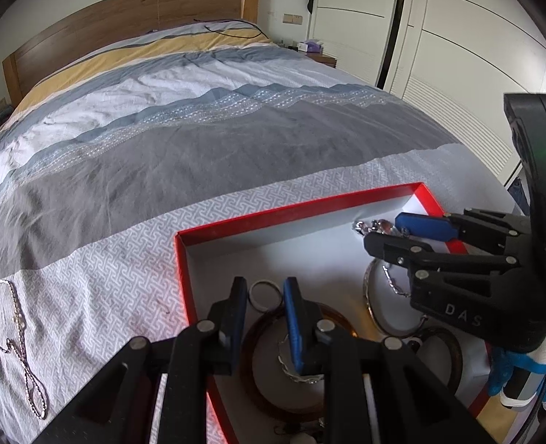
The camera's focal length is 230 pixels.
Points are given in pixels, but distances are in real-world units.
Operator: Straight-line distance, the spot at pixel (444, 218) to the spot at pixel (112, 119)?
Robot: 46.0cm.
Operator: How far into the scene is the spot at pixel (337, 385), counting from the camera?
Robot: 4.7cm.
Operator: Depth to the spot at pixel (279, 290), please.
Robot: 13.6cm.
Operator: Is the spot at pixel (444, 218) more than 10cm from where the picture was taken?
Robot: Yes.
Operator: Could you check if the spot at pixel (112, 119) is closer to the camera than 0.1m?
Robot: No.
